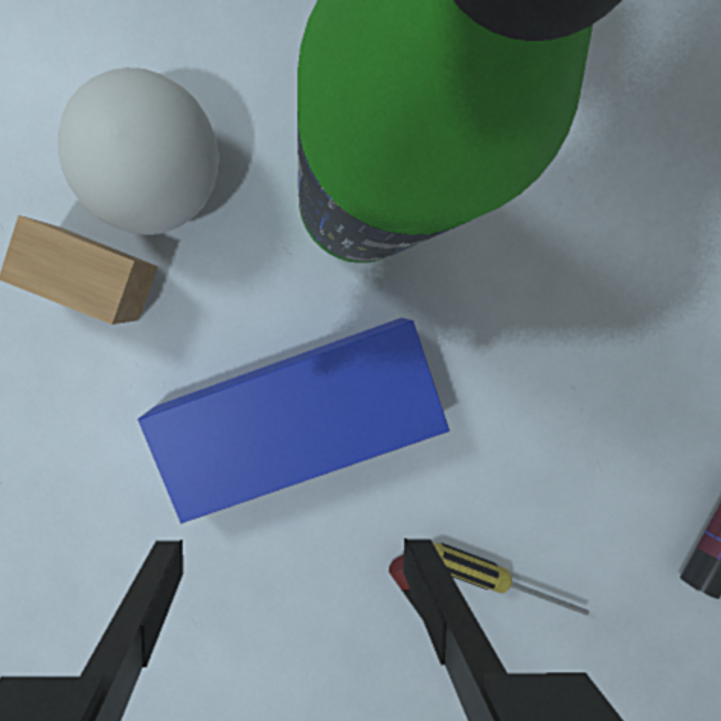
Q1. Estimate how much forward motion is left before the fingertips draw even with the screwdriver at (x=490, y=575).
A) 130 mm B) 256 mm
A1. A

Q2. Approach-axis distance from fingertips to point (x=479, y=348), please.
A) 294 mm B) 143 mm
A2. B

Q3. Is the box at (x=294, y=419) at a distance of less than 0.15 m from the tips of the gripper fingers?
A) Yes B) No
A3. A

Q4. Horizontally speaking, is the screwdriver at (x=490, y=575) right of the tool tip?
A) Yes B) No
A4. A

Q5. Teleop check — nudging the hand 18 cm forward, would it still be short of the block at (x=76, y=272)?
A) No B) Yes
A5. A

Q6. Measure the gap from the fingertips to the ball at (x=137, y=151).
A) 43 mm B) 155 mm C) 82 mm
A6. B

